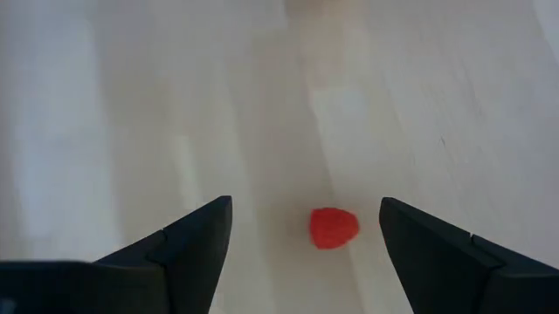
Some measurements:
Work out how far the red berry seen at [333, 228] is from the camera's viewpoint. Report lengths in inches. Approximately 6.0 inches
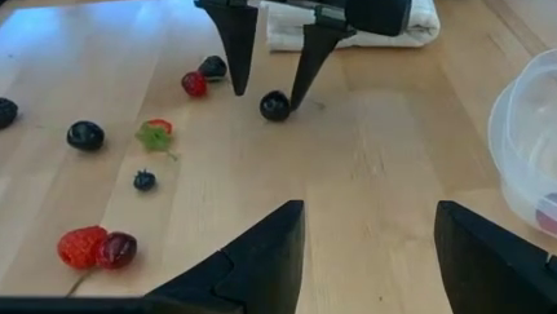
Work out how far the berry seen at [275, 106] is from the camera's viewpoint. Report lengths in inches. Approximately 13.5 inches
